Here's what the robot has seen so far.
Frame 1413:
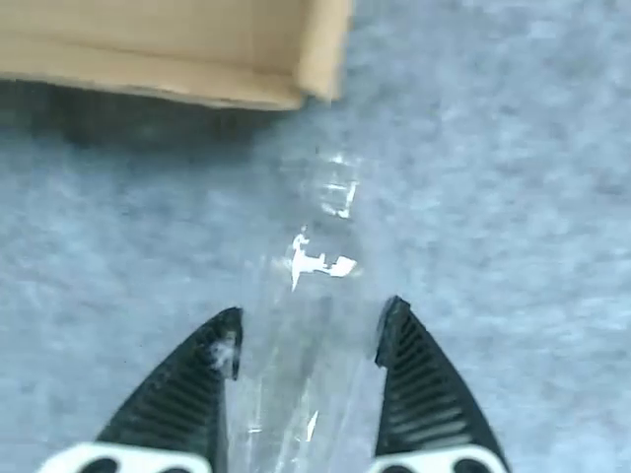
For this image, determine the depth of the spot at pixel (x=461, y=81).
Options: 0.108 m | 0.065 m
0.108 m
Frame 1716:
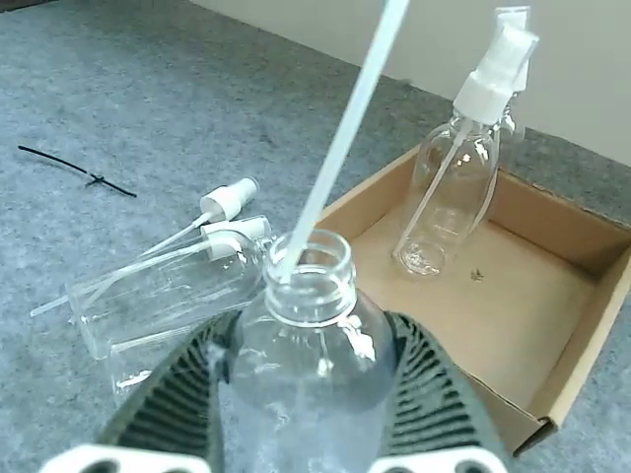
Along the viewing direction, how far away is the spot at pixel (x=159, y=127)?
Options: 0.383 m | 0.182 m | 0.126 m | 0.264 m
0.383 m
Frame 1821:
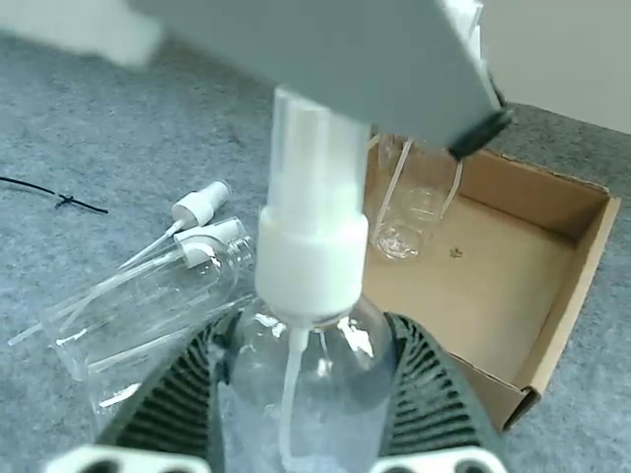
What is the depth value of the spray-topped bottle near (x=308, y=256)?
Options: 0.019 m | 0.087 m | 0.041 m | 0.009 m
0.087 m
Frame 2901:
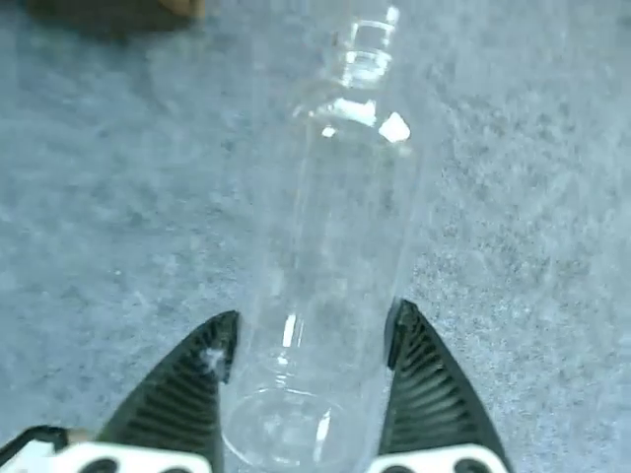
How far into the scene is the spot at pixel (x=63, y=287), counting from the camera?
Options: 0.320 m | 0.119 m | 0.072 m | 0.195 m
0.195 m
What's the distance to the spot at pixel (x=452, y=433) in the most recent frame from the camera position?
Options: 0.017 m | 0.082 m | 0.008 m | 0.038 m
0.082 m
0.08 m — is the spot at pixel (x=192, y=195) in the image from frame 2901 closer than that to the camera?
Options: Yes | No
No
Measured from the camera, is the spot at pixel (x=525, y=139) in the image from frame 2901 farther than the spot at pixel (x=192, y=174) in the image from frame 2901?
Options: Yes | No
Yes
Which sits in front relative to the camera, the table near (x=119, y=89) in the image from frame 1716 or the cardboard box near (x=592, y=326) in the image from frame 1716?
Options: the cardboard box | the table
the cardboard box
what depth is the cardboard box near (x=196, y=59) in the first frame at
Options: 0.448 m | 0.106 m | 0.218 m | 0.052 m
0.106 m
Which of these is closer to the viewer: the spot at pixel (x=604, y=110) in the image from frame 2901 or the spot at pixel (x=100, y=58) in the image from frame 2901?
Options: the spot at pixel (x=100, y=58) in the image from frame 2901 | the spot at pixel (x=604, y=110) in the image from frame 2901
the spot at pixel (x=100, y=58) in the image from frame 2901
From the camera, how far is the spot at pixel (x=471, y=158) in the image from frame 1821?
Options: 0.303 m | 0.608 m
0.303 m
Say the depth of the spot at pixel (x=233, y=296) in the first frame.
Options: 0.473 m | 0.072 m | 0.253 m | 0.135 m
0.135 m
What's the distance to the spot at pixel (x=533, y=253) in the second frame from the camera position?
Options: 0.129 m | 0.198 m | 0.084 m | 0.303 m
0.303 m
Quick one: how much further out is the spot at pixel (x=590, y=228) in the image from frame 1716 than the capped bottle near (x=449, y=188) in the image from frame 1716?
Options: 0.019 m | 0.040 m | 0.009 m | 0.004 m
0.040 m
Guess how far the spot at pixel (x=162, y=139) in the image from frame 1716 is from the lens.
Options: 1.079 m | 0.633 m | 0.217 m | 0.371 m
0.371 m
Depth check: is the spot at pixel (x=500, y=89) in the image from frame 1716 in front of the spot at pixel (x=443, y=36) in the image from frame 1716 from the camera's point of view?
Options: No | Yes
Yes
